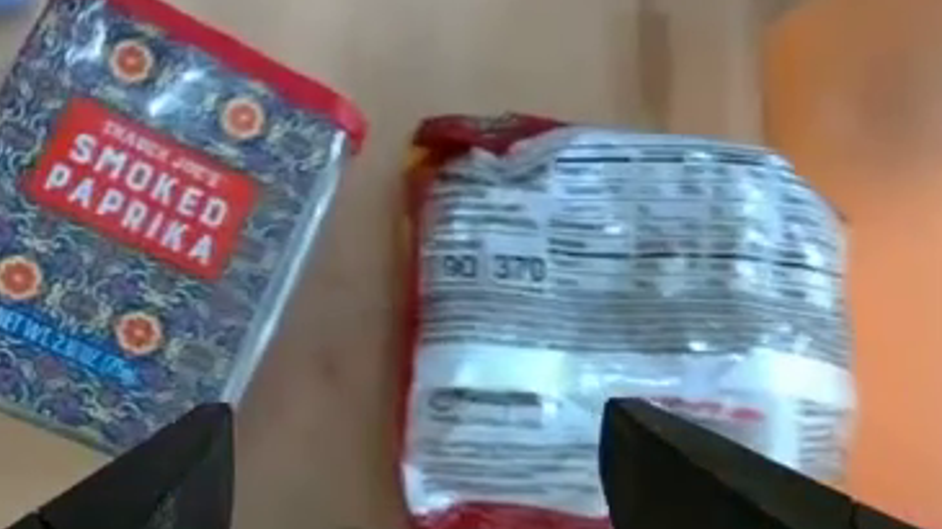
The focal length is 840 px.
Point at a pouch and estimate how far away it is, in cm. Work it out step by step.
Location: (623, 336)
Edges: (404, 353), (845, 366)
Size in pixels = √((845 - 404)² + (366 - 353)²) = 441 px
Real size ≈ 10.3 cm
Distance from the camera = focal length × real size / size in pixels = 840 × 10.3 / 441 = 19.6 cm
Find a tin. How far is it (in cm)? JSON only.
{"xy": [114, 181], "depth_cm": 15.2}
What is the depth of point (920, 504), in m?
0.21
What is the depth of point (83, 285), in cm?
14.8
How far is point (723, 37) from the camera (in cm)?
25.6
